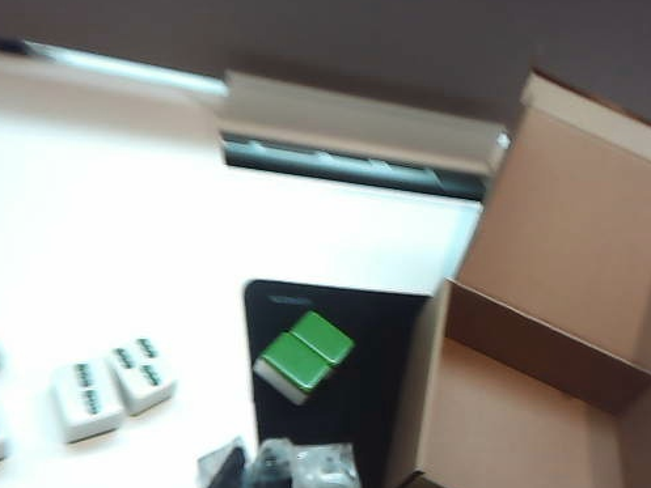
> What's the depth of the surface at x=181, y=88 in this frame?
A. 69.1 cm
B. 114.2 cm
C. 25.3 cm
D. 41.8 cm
A
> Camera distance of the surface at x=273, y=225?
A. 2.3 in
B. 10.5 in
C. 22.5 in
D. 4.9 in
C
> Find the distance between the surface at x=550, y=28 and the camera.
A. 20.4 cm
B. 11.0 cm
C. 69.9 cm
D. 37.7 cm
C
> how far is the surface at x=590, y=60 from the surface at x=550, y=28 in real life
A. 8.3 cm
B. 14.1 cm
A
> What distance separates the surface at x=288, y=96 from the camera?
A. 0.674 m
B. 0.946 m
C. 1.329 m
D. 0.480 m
A
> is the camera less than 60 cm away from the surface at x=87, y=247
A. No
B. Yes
B
